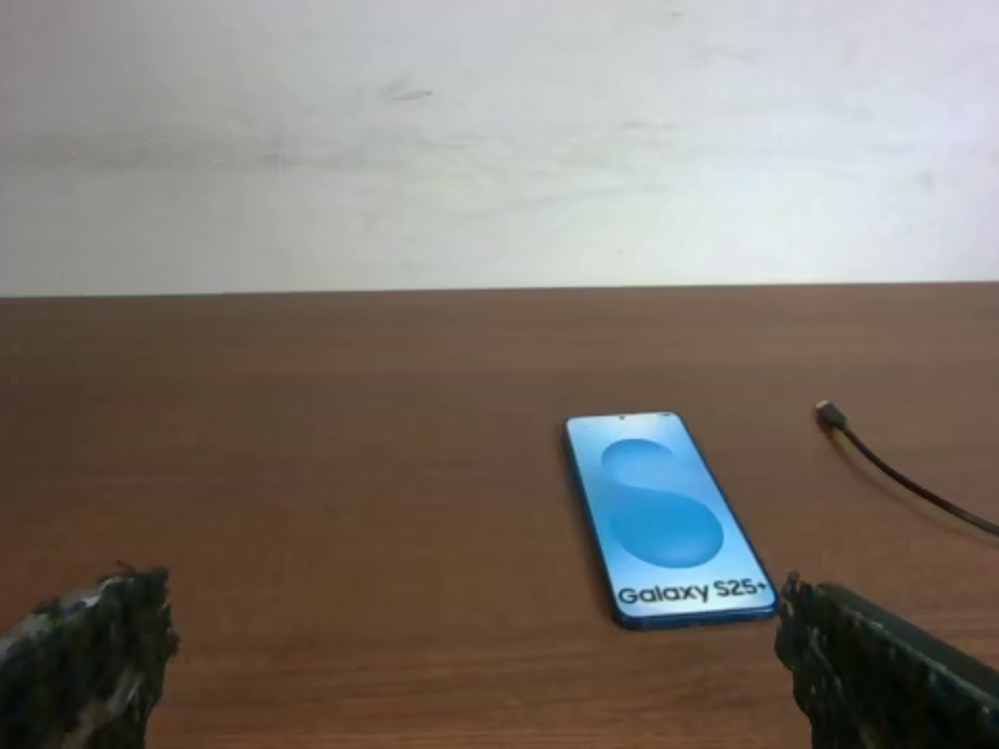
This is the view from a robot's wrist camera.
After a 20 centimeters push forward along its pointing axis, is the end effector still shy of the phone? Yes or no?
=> no
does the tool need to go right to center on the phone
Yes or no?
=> yes
